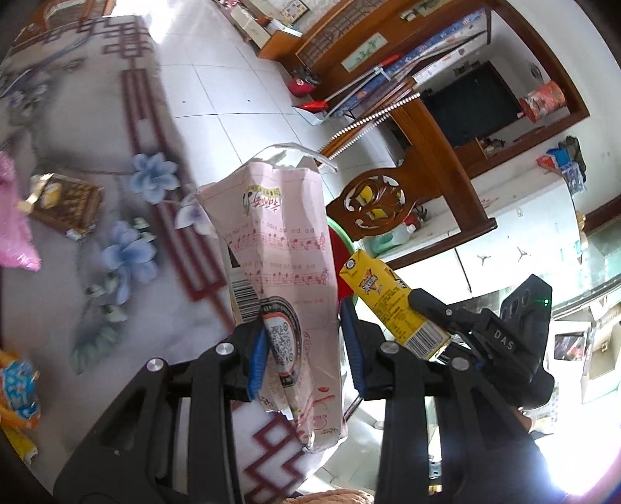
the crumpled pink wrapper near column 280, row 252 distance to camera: 0.101 m.
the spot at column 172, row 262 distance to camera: 0.199 m.
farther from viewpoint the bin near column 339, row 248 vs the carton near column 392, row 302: The bin.
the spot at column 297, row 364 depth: 0.099 m.
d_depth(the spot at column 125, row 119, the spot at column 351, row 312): 0.091 m.
